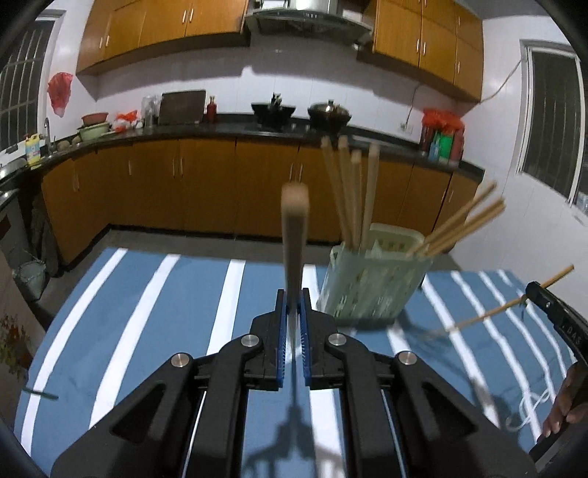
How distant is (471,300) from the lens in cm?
39.0

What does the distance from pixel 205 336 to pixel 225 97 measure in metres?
1.85

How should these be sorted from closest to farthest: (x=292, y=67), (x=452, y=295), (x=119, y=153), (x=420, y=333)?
(x=420, y=333) → (x=452, y=295) → (x=119, y=153) → (x=292, y=67)

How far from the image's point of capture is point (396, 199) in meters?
1.47

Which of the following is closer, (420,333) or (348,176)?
(348,176)

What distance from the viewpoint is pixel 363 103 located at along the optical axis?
5.274 ft

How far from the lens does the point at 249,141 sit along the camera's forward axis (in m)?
1.23

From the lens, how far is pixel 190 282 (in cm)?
34.9

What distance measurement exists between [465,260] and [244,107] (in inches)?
89.99

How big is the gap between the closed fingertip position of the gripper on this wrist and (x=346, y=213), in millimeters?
112

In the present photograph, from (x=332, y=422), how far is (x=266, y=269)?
0.919 ft

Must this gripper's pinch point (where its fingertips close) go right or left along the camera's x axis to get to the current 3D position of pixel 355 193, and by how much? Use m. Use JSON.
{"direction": "right", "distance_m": 0.052}

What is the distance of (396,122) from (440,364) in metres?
2.01

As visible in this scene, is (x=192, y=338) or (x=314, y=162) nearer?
(x=192, y=338)

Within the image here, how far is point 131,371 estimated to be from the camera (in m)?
0.19

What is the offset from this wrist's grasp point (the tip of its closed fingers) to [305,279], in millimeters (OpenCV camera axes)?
(23, 38, 270)

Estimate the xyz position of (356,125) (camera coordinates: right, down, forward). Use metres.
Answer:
(0.539, -0.961, 1.707)

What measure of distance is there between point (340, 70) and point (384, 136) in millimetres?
699

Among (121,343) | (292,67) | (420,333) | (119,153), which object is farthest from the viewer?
(292,67)

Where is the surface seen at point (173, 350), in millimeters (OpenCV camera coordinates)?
(-157, 147, 240)

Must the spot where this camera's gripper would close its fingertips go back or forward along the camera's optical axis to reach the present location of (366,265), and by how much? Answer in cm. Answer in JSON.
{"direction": "forward", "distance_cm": 11.9}

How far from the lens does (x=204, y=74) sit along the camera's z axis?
1.41 meters

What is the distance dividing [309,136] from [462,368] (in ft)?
4.39

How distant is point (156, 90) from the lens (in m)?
1.40

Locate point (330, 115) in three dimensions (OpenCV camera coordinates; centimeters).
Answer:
(24.8, -81.2, 132.4)

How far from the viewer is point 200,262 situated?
39.4cm

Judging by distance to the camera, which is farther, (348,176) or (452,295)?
(452,295)
